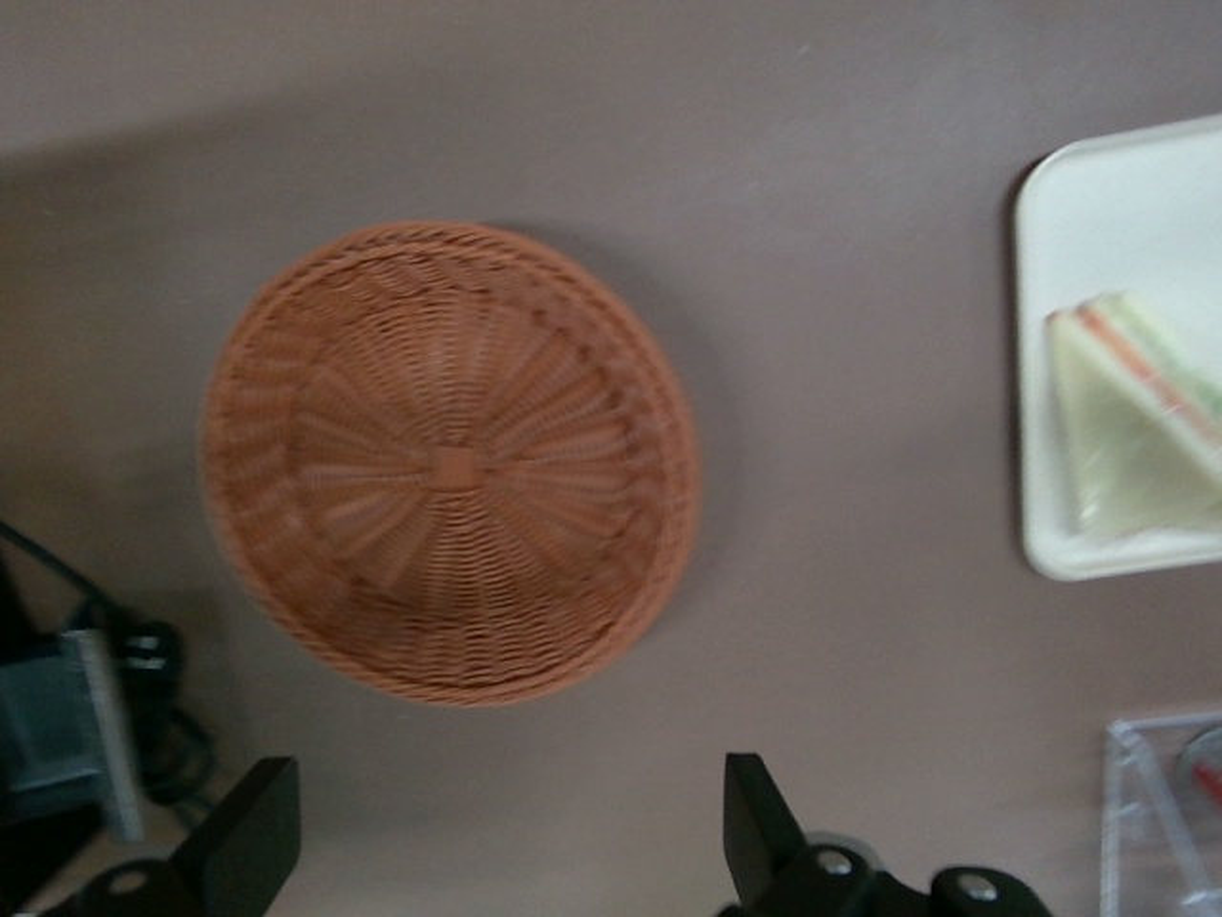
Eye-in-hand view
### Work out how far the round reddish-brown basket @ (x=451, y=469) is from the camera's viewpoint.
18.6 in

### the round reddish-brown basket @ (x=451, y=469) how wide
11.4 in

